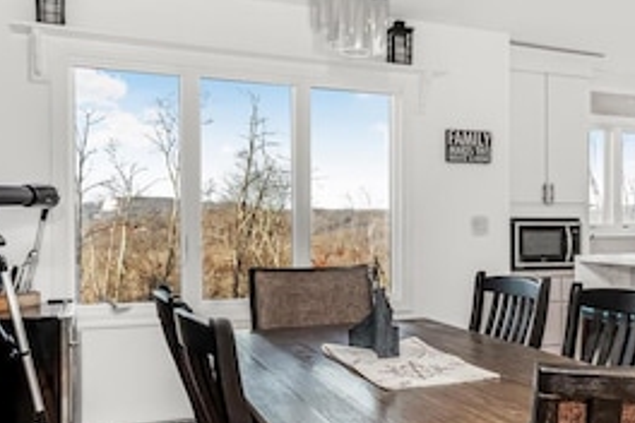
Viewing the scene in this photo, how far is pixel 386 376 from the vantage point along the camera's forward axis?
180 centimetres

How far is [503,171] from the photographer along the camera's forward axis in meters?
4.35

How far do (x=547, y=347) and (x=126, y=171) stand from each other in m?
2.73

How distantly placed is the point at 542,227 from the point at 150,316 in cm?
250

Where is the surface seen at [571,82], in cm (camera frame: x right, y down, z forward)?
(178, -90, 470)

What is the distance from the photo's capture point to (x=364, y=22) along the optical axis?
2204 millimetres

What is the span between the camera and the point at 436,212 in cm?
420

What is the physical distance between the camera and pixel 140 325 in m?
3.69

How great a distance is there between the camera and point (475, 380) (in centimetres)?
173

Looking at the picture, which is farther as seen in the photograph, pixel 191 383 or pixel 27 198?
pixel 27 198

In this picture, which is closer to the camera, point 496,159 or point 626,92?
point 496,159

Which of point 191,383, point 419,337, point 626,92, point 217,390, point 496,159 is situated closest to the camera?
point 217,390

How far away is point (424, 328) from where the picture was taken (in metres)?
2.65

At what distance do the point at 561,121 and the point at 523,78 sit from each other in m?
0.42

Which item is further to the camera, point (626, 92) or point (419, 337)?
point (626, 92)

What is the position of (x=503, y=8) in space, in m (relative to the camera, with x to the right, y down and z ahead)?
(1.07, -1.15, 3.89)

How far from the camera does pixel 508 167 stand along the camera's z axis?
4.42 meters

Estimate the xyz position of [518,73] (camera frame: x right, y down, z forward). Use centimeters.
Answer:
(136, -92, 456)

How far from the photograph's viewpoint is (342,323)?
300 cm

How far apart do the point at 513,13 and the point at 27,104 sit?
2593mm

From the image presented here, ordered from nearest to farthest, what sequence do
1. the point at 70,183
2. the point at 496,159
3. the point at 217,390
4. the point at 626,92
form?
the point at 217,390
the point at 70,183
the point at 496,159
the point at 626,92

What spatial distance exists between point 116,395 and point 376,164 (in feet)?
6.13

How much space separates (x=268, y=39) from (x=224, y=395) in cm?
283
